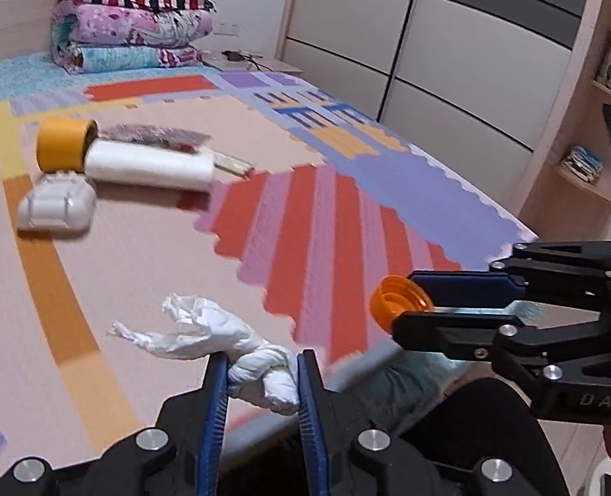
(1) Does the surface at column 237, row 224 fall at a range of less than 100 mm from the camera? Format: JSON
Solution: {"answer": false}
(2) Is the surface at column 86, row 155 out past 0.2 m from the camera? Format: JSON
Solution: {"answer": true}
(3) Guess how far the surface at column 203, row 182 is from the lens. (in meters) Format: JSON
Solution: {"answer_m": 0.29}
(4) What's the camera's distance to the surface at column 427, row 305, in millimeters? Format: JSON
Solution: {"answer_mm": 181}
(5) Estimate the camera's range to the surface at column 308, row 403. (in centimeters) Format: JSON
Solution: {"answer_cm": 9}
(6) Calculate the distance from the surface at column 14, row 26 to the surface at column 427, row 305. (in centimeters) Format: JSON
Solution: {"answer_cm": 203}
